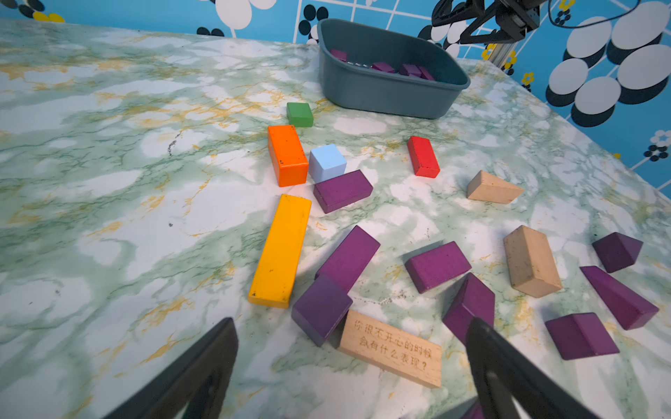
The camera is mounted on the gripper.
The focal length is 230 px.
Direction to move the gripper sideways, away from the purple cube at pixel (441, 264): left.
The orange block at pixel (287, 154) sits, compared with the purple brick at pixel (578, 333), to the left in the photo.
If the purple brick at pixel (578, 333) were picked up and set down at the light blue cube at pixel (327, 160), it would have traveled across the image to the left.
